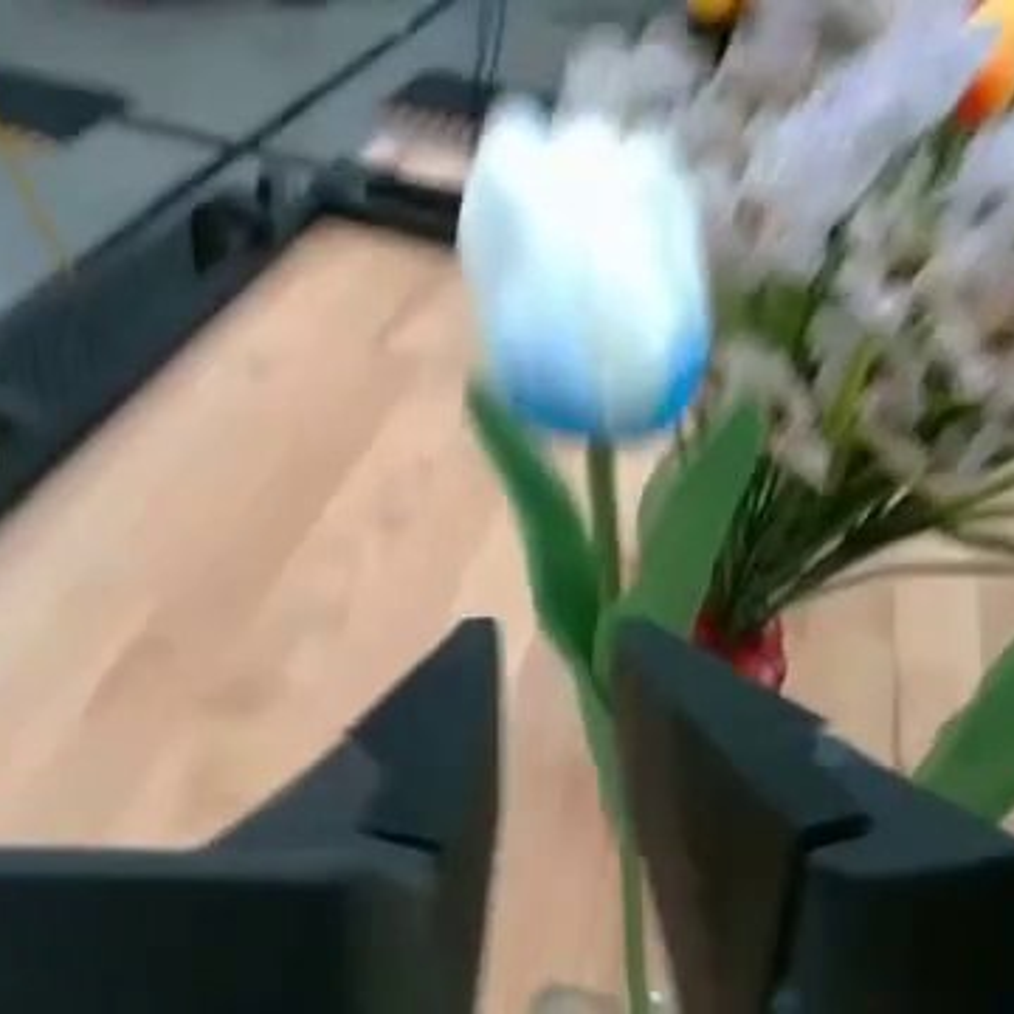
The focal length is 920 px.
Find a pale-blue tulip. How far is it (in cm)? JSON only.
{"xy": [578, 229], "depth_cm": 12.6}
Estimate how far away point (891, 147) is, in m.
0.161
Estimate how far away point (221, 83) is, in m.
3.576
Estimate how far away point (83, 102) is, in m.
3.359
